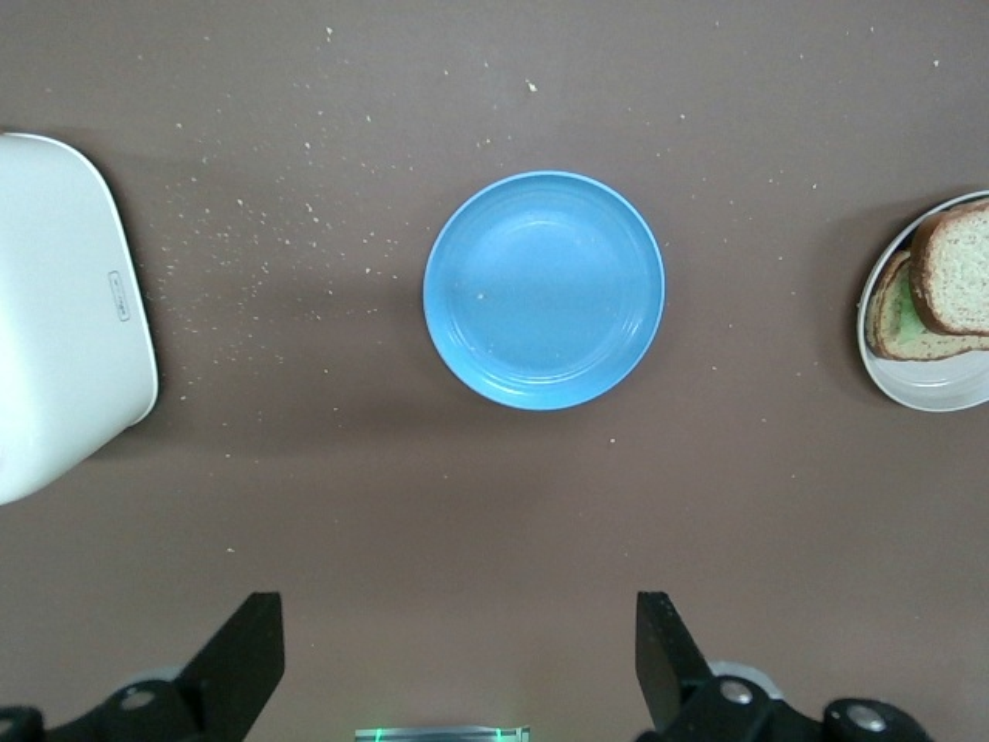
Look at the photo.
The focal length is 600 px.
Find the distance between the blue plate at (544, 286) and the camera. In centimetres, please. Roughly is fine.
51 cm, roughly.
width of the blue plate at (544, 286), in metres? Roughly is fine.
My estimate is 0.20 m.
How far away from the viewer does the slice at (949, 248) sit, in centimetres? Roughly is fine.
Around 47 cm.
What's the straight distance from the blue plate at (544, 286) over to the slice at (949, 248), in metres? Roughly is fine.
About 0.32 m, straight-line.
